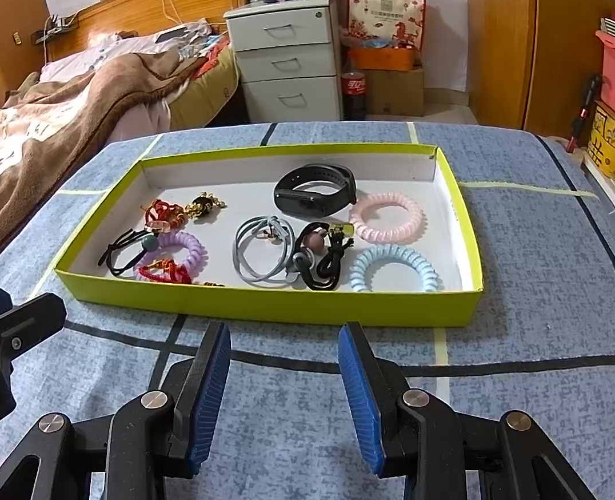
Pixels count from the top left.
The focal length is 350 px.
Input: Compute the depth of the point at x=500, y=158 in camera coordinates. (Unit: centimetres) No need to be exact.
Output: approximately 30 centimetres
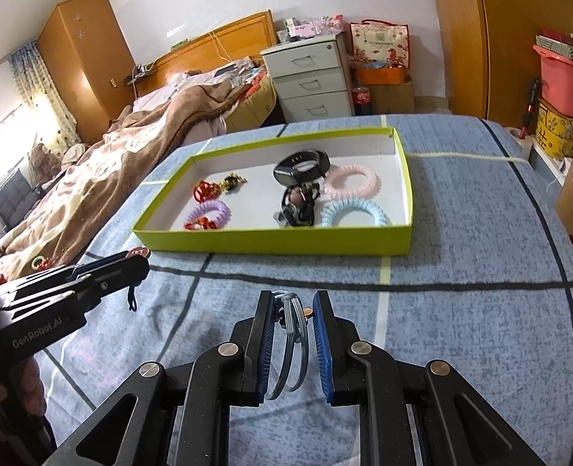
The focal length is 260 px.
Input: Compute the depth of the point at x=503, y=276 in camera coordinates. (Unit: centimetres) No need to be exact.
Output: approximately 13 centimetres
